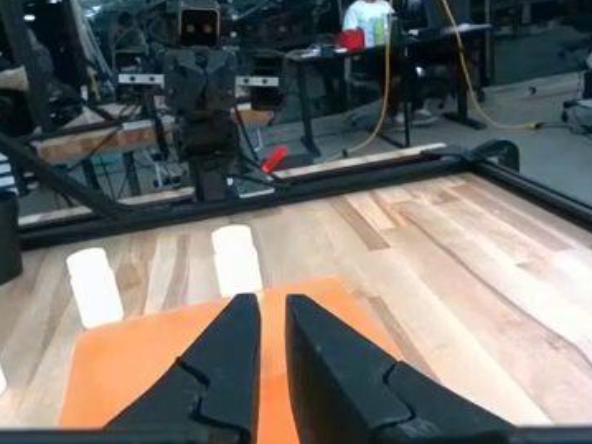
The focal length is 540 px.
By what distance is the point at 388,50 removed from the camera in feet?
12.43

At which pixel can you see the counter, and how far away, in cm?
(498,294), 47.5 cm

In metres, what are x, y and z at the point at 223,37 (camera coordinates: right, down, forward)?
(-0.080, -0.201, 0.583)

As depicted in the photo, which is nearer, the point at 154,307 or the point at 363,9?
the point at 154,307

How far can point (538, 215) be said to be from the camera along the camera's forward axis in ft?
2.05

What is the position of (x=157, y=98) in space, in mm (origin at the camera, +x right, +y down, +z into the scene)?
(-153, -136, 579)

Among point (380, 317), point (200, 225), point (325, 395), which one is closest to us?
point (325, 395)

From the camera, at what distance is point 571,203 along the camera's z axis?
0.61 m

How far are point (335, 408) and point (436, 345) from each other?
0.36 meters

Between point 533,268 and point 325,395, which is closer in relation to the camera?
point 325,395

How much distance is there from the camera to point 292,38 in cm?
393.7

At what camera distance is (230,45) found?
60.8 centimetres

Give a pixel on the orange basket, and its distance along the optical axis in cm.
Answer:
(134, 370), 33.9 cm

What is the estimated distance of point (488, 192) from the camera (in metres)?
0.71

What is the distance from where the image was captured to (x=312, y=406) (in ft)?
0.28

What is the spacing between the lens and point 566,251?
538 mm

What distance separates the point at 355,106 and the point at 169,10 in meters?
3.54

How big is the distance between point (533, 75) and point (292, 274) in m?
4.36

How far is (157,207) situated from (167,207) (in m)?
0.02
